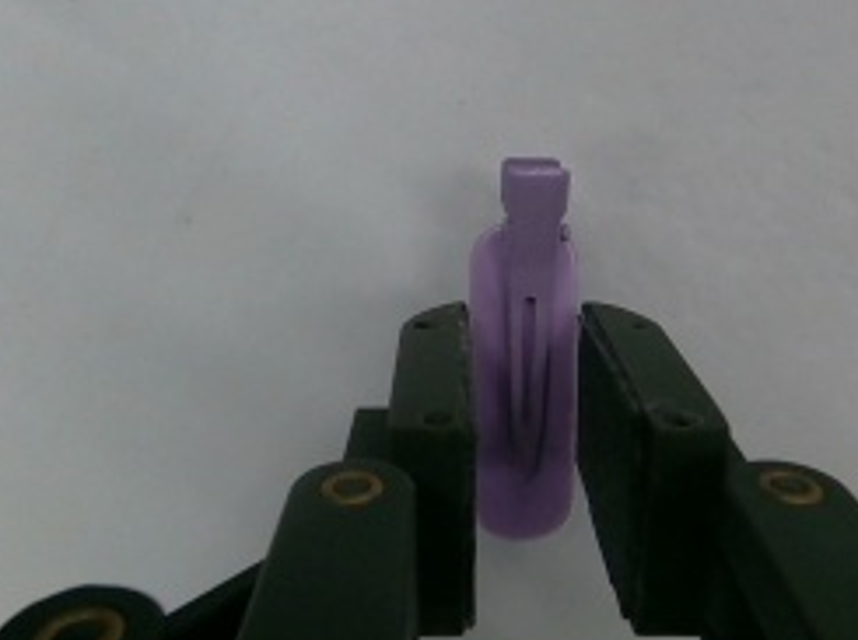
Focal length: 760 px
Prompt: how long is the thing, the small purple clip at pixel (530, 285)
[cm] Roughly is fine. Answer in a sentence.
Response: Judging from the image, the small purple clip at pixel (530, 285) is about 5 cm long.

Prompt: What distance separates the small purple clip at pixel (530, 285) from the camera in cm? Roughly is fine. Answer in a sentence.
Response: In this image, the depth of the small purple clip at pixel (530, 285) is roughly 9 cm.

